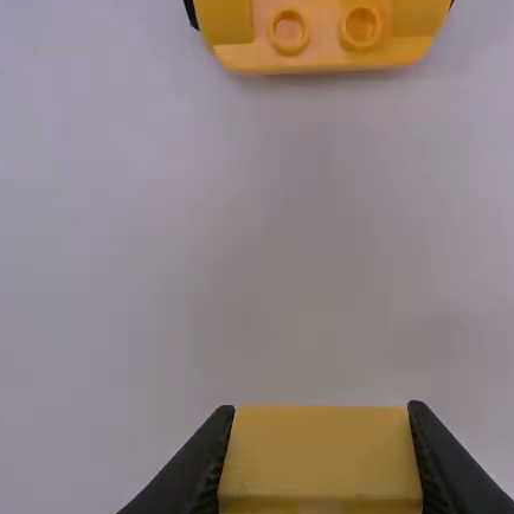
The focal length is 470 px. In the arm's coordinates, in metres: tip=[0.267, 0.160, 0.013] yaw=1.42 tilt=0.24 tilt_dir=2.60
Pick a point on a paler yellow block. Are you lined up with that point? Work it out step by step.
Paler yellow block: pixel (310, 473)
Going straight down, the gripper lands at: (322, 430)
Error right in the picture ≈ -0.003 m
Error up in the picture ≈ 0.008 m (measured in the arm's xy plane; from this camera angle, the point appears below the landing spot)
Picture right, in the arm's axes = (cos(yaw), sin(yaw)) = (cos(1.42), sin(1.42)) = (0.150, 0.989)
Picture up, in the arm's axes = (-sin(yaw), cos(yaw)) = (-0.989, 0.150)
Move = error right * picture right + error up * picture up = -0.003 * (0.150, 0.989) + 0.008 * (-0.989, 0.150) = (-0.008, -0.002) m
Target = tip + move = (0.267, 0.160) + (-0.008, -0.002) = (0.259, 0.158) m
Distance to move = sqrt((-0.008)^2 + (-0.002)^2) = 0.008 m
Lined up (within 0.02 m)? 0.008 < 0.02, so yes
